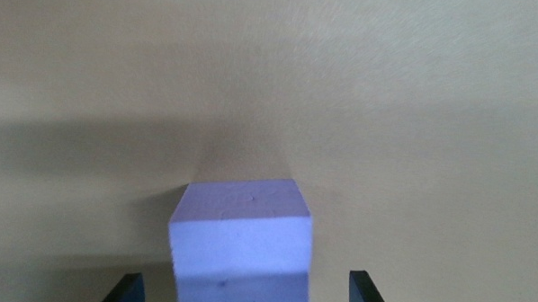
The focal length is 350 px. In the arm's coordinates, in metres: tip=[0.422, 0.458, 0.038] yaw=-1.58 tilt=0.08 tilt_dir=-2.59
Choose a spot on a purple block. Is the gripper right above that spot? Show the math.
Purple block: pixel (242, 279)
Going straight down, the gripper lands at: (247, 278)
Offset right in the picture ≈ -0.002 m
Offset up in the picture ≈ 0.010 m
Picture right, in the arm's axes = (cos(yaw), sin(yaw)) = (cos(-1.58), sin(-1.58)) = (-0.009, -1.000)
Picture up, in the arm's axes = (-sin(yaw), cos(yaw)) = (1.000, -0.009)
Move = offset right * picture right + offset up * picture up = -0.002 * (-0.009, -1.000) + 0.010 * (1.000, -0.009) = (0.010, 0.002) m
Goal = tip + move = (0.422, 0.458) + (0.010, 0.002) = (0.432, 0.460) m
Distance to move = sqrt(0.010^2 + 0.002^2) = 0.010 m
Lined up (within 0.02 m)? 0.010 < 0.02, so yes
